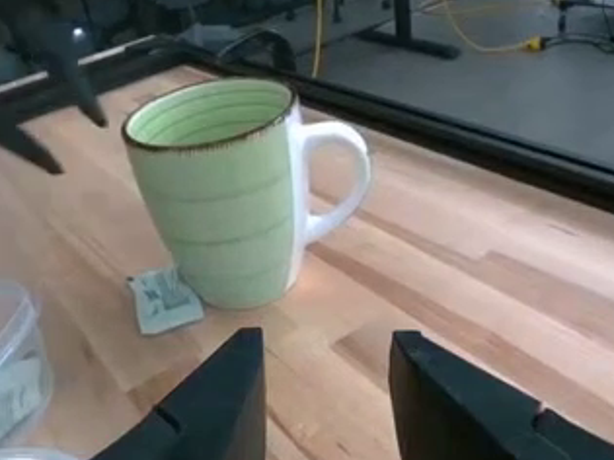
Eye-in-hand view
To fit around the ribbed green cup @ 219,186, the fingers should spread 11cm.
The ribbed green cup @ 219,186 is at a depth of 29cm.
